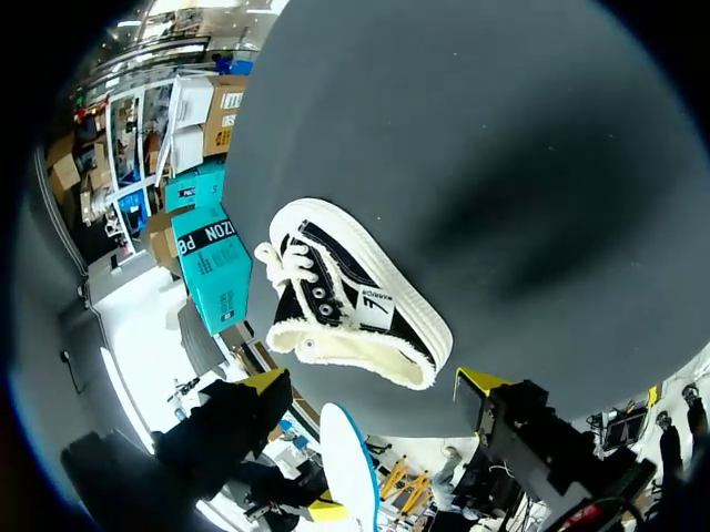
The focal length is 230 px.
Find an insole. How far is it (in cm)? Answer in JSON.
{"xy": [350, 467], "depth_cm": 16.5}
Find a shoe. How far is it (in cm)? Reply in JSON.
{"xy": [355, 297], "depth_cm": 21.0}
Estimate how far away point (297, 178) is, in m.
0.277
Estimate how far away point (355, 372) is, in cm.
38.6
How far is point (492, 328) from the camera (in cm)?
19.4
